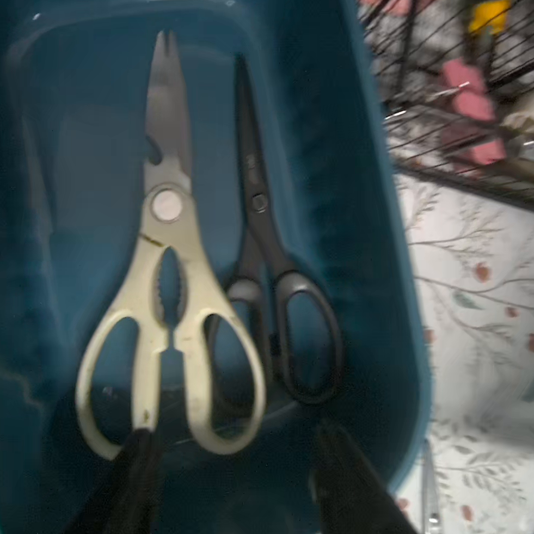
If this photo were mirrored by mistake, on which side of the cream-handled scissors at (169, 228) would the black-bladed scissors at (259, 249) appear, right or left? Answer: left
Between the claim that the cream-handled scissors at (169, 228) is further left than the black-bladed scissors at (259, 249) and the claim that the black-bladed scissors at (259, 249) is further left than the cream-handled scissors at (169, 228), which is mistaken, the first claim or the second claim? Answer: the second claim
